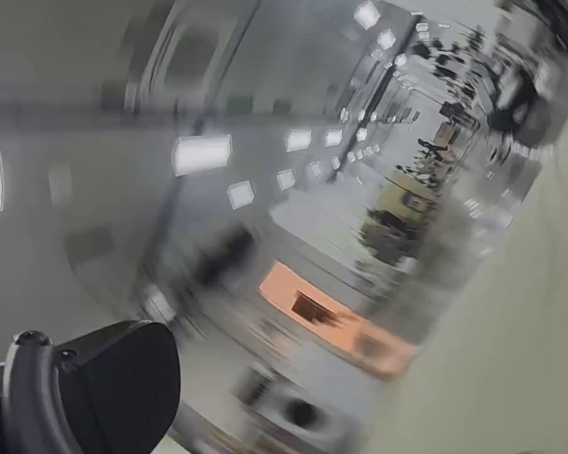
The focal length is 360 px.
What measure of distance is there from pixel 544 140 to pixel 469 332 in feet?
8.003

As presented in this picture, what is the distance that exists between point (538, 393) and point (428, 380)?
48.5 cm

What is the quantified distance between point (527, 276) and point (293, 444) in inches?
124.93

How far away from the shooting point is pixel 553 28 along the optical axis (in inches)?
70.05

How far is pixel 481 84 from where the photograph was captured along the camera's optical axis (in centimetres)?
343.7

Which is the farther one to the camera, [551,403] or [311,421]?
[311,421]

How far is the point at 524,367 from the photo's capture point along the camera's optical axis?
1.463ft

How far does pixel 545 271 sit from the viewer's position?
54.0 cm

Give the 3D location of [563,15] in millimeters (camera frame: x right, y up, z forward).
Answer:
(1919, 1465, 1648)

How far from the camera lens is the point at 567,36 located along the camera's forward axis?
1.617m

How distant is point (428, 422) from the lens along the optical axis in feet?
2.184

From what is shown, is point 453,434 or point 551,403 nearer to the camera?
point 551,403

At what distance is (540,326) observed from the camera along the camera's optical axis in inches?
18.30

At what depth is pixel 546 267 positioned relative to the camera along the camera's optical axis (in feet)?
1.777

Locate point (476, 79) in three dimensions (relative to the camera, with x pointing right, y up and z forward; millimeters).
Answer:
(2185, 1679, 3435)

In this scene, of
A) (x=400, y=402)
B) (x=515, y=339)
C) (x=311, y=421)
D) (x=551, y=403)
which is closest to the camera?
(x=551, y=403)

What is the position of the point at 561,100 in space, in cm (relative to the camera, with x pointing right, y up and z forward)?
(227.4, 99.7, 219.8)

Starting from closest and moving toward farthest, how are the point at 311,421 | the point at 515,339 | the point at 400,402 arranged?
1. the point at 515,339
2. the point at 400,402
3. the point at 311,421

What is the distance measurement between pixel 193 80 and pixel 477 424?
3.922m

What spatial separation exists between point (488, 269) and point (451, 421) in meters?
0.487

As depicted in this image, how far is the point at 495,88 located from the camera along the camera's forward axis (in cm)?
353.1

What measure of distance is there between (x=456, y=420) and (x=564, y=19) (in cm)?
263.0

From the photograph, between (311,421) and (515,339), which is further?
(311,421)
